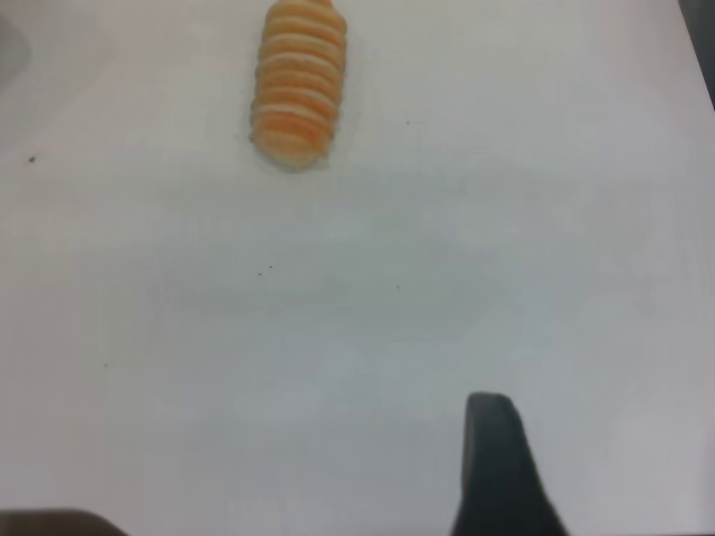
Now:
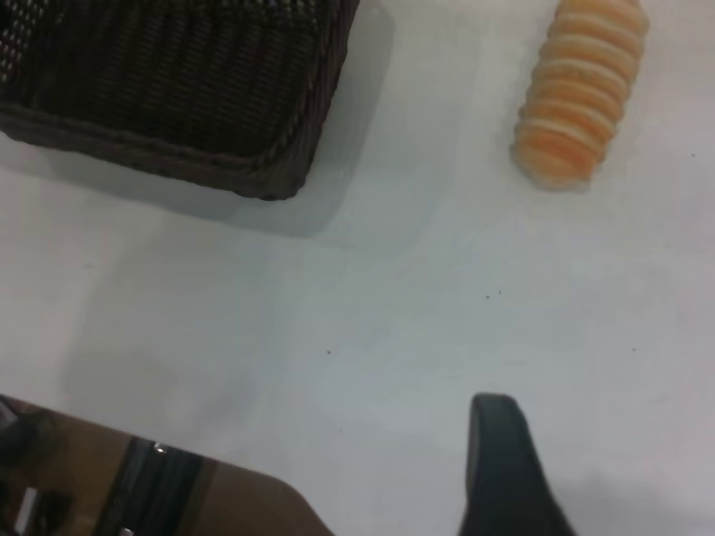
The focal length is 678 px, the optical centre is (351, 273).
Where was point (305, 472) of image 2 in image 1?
[101, 495]
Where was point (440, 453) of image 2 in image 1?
[243, 432]
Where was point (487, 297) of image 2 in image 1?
[259, 275]
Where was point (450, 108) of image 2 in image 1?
[189, 118]
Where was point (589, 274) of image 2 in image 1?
[345, 235]
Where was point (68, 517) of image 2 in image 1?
out of view
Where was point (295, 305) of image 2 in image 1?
[61, 328]
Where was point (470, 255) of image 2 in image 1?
[236, 241]
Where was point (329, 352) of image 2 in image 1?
[107, 366]
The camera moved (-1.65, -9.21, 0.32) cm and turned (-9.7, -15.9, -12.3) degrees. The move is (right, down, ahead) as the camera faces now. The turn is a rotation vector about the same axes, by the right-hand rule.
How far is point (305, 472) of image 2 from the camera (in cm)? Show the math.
In image 1: (101, 495)
Lens distortion: small
Corrected for the turn = (101, 495) rotated by (9.7, 15.9, 12.3) degrees = (278, 331)
Parallax in y = 331 - 472 = -141 px
Pixels from centre = 331 - 273 = 58 px
Depth = (focal length × move down - pixels from centre × move ahead) / parallax = (678 × (-9.21) - 58 × 0.32) / (-141) = (-6244.38 - 18.56) / (-141) = -6262.94 / (-141) = 44.4 cm
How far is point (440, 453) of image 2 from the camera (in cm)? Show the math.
In image 1: (243, 432)
Lens distortion: small
Corrected for the turn = (243, 432) rotated by (9.7, 15.9, 12.3) degrees = (413, 308)
Parallax in y = 308 - 453 = -145 px
Pixels from centre = 308 - 273 = 35 px
Depth = (focal length × move down - pixels from centre × move ahead) / parallax = (678 × (-9.21) - 35 × 0.32) / (-145) = (-6244.38 - 11.2) / (-145) = -6255.58 / (-145) = 43.1 cm
